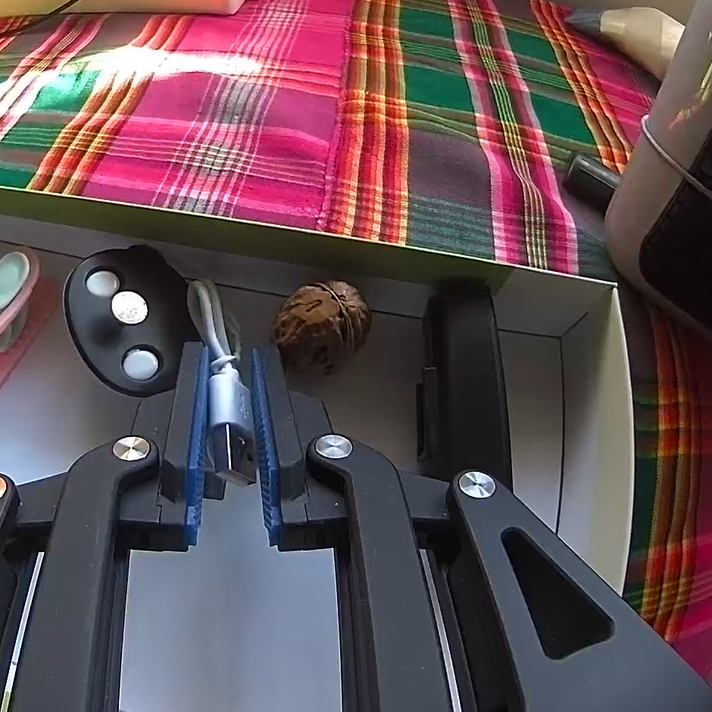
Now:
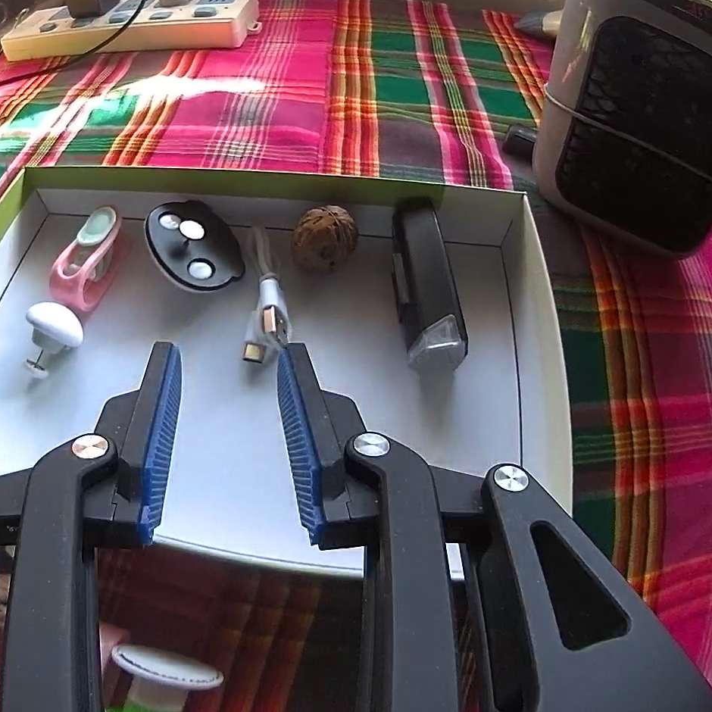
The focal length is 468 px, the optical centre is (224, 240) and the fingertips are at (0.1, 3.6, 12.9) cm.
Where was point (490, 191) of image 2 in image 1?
[565, 272]
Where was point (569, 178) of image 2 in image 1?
[655, 252]
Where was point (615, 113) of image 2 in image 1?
out of view
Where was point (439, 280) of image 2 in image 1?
[487, 418]
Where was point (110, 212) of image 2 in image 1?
[23, 261]
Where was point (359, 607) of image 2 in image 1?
out of view
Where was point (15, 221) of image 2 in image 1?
out of view
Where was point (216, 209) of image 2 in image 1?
[173, 260]
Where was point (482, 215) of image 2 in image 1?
[548, 301]
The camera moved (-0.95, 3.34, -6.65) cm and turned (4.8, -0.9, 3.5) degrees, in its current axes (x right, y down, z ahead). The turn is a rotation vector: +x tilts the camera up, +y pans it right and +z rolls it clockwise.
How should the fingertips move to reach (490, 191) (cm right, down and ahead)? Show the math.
Same point in image 1: (565, 272)
Lens distortion: too large to triangulate
Estimated depth ≈ 16.7 cm
Right of the camera ≈ 10.8 cm
Down from the camera ≈ -2.0 cm
Offset = (right, down, depth) - fingertips = (10.8, -2.0, 16.7) - (0.1, 3.6, 12.9) = (10.7, -5.6, 3.8) cm
Is that point where the fingertips would close? no
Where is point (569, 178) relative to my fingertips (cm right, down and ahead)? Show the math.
Same point in image 1: (655, 252)
Lens distortion: too large to triangulate
Estimated depth ≈ 17.3 cm
Right of the camera ≈ 16.0 cm
Down from the camera ≈ -2.9 cm
Offset = (right, down, depth) - fingertips = (16.0, -2.9, 17.3) - (0.1, 3.6, 12.9) = (15.9, -6.5, 4.4) cm
Is that point where the fingertips would close? no
